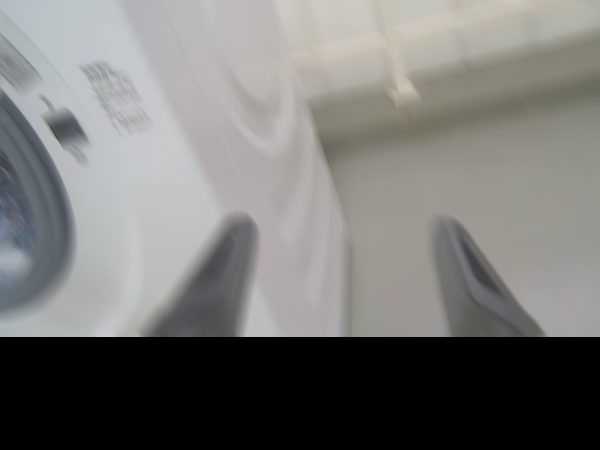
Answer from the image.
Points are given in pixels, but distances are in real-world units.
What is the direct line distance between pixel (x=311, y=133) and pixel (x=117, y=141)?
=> around 0.476 metres
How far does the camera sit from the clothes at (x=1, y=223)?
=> around 0.499 metres
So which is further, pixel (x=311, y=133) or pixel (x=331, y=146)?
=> pixel (x=331, y=146)
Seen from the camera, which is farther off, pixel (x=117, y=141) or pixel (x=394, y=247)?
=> pixel (x=394, y=247)
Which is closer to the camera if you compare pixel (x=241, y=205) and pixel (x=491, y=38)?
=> pixel (x=241, y=205)
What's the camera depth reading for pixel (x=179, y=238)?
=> around 0.375 metres
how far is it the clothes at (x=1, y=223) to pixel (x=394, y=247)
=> around 0.614 metres
